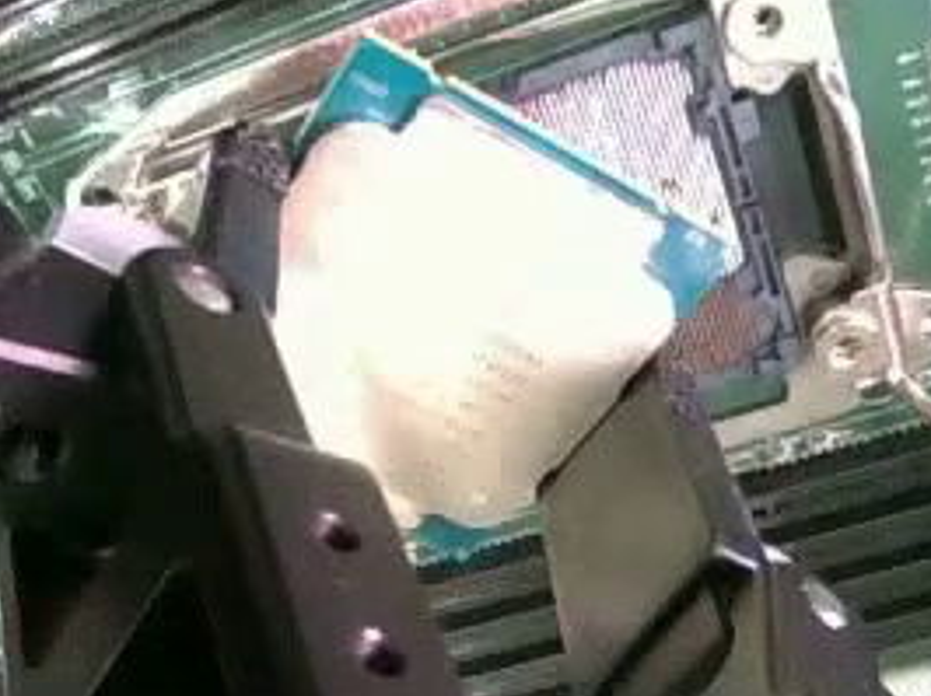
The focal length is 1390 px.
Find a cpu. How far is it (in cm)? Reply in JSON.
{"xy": [509, 274], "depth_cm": 14.6}
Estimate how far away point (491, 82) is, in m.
0.16
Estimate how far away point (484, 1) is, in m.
0.16
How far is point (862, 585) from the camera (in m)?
0.20
